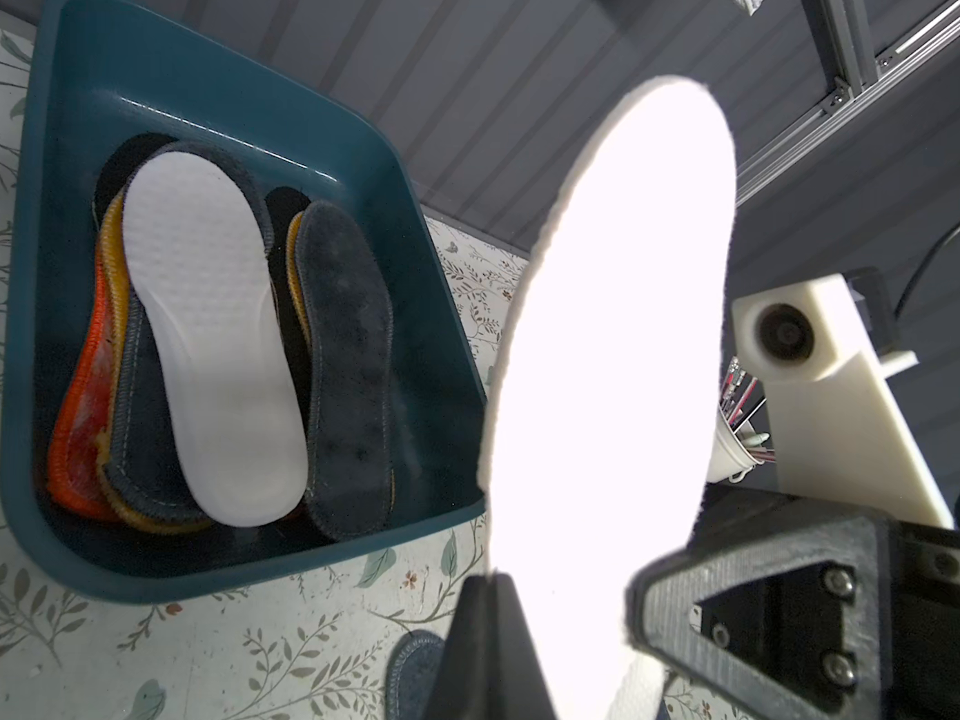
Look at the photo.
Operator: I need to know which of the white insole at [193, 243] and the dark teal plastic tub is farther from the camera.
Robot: The dark teal plastic tub
